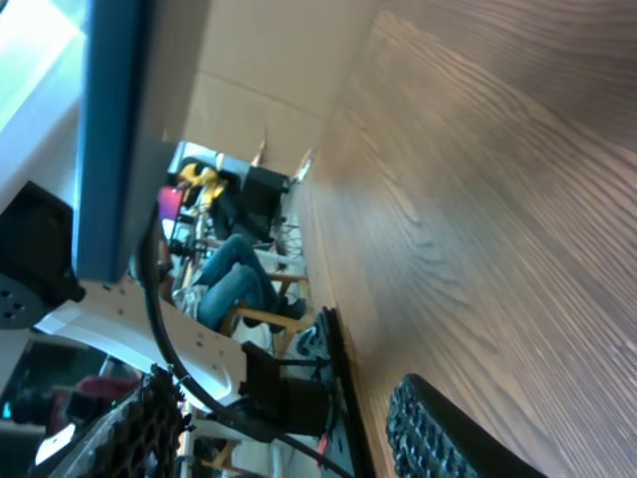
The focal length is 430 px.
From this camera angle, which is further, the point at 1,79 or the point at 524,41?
the point at 524,41

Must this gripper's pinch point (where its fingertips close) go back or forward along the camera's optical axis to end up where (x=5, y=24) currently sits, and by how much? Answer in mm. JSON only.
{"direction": "forward", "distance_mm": 101}

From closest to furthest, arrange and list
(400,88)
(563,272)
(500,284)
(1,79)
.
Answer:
(1,79), (563,272), (500,284), (400,88)

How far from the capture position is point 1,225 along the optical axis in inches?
11.35

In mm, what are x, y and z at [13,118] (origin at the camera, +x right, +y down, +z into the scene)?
(-167, -66, 225)

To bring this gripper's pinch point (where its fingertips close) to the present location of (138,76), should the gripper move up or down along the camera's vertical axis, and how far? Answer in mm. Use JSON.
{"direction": "up", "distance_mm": 56}

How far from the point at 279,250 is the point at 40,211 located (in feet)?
10.570

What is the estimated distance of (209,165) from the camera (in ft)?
11.842

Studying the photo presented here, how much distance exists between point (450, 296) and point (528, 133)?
0.157 meters

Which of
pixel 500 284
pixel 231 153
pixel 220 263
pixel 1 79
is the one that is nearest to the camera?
pixel 1 79

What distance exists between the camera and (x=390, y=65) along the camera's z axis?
0.665 m

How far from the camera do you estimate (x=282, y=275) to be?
2.415 metres

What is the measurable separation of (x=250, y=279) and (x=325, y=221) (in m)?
1.264

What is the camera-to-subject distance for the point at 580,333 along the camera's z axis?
28.3cm

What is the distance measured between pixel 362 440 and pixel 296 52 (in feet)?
2.160

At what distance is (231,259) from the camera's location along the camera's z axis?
6.743 feet

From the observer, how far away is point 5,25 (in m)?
0.196

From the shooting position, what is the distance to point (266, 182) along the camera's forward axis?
359.3 centimetres

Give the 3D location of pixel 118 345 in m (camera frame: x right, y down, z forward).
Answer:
(-0.174, 0.093, 0.366)

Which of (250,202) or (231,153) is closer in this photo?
(231,153)

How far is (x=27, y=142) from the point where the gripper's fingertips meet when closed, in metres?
0.232

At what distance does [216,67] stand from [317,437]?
2.134 ft

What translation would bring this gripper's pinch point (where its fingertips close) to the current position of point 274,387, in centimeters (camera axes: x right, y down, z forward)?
(-4.4, 12.8, 37.6)

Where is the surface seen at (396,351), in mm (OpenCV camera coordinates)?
(82, 120, 465)

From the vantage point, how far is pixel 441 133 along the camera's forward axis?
490 millimetres

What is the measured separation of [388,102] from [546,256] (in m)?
0.388

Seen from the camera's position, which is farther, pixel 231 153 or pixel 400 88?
pixel 231 153
